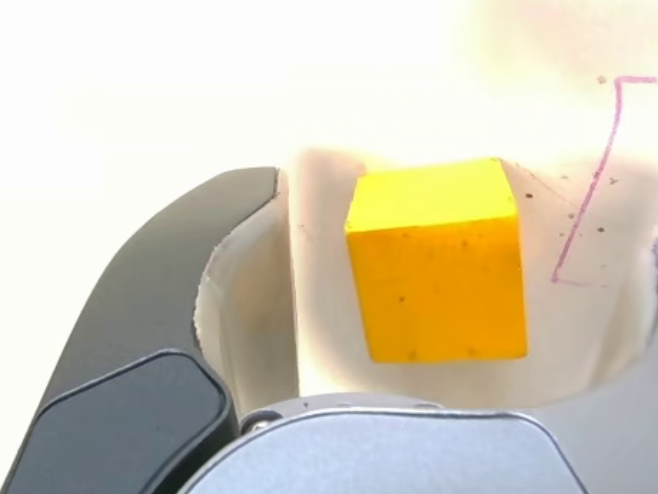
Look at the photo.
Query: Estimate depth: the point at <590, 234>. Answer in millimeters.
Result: 164
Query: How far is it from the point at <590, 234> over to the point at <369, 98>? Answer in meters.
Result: 0.074
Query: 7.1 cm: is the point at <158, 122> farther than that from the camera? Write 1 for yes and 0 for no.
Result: 1
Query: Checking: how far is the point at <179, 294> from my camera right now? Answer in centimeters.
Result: 8.3
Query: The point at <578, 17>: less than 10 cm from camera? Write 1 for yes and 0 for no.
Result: 0
